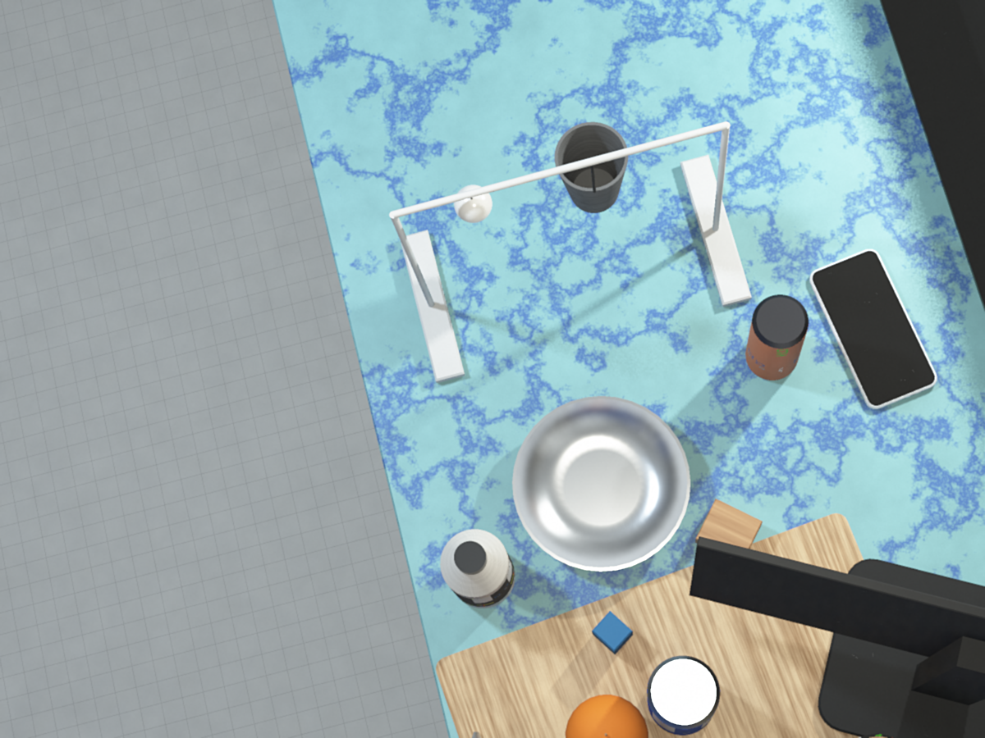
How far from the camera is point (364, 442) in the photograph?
2685mm

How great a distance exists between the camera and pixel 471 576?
66.69 inches

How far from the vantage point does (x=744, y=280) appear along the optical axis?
184.7 centimetres

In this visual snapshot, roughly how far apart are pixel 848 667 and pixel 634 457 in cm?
29.1

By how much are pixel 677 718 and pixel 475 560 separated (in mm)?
232

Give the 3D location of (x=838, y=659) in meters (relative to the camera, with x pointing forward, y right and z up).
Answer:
(1.749, 0.332, -0.280)

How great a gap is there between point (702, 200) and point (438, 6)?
36.2 centimetres

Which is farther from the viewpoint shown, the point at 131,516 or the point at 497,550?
the point at 131,516

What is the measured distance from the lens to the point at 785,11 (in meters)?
1.928

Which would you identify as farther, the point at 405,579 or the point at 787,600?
the point at 405,579

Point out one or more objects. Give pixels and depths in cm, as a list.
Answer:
- ball (474,207): 160.7 cm
- can (776,337): 170.5 cm

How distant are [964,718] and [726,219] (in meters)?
0.546

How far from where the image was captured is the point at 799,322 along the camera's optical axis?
1.706 m

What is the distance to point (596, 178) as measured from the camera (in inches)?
69.36

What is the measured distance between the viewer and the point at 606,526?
1.806 m

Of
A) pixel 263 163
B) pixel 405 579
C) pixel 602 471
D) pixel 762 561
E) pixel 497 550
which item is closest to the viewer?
pixel 762 561

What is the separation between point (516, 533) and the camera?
181.6 centimetres

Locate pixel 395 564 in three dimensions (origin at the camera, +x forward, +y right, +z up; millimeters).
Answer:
(2637, -141, -284)
